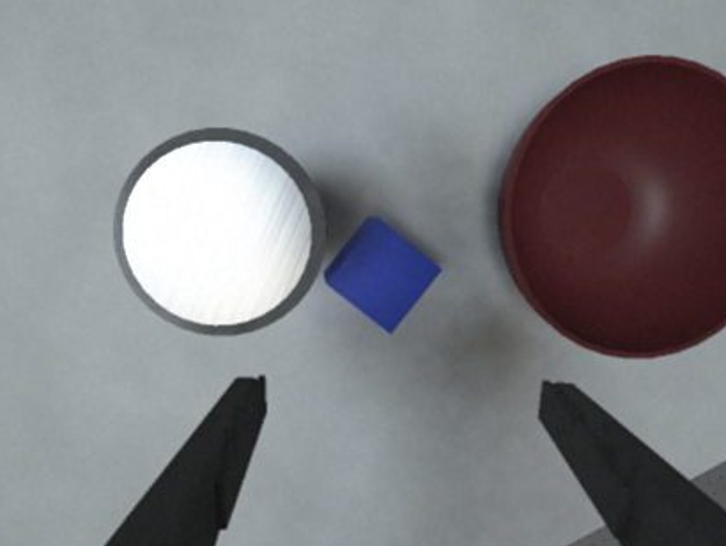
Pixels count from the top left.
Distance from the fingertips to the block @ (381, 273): 3.7 inches.
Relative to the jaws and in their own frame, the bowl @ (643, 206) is 5.8 inches right, 1.2 inches up and 5.8 inches forward.
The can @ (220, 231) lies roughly 2.6 inches from the fingertips.
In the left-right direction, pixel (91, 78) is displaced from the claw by 5.8 inches left.
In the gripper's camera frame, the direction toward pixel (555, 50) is up.
